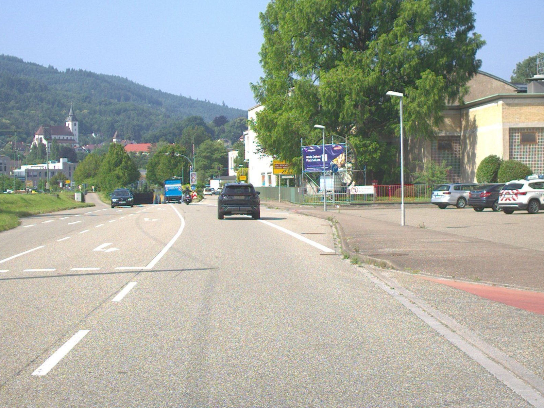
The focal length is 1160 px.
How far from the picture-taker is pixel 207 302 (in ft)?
50.1

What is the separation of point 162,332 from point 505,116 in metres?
67.5

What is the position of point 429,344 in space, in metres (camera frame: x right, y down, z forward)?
(1.52, 1.35, 11.33)

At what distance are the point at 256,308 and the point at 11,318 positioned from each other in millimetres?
3049

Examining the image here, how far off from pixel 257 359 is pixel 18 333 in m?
3.11

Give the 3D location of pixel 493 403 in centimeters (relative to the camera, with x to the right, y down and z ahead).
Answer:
(159, 142, 839)

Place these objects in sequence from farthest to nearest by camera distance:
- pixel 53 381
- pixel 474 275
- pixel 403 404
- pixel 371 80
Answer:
1. pixel 371 80
2. pixel 474 275
3. pixel 53 381
4. pixel 403 404

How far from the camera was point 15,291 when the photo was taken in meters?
17.0

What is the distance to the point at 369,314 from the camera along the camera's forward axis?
1392cm

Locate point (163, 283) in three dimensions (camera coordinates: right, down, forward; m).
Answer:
(-1.71, 1.24, 18.19)

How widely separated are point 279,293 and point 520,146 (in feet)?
203

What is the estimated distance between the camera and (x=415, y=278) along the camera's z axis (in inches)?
745

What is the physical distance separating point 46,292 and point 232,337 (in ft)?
18.9

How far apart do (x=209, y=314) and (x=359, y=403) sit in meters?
5.69

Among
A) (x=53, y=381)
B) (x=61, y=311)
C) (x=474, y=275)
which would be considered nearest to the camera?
(x=53, y=381)

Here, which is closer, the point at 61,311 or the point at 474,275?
the point at 61,311

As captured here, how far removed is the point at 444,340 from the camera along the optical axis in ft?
38.3

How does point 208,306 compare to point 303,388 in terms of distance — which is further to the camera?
point 208,306

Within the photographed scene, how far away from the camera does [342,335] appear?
1201cm

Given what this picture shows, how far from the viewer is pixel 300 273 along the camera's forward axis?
2042 centimetres

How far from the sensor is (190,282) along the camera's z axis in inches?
723

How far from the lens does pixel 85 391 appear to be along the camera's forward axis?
8713 millimetres

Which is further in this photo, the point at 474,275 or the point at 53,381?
the point at 474,275
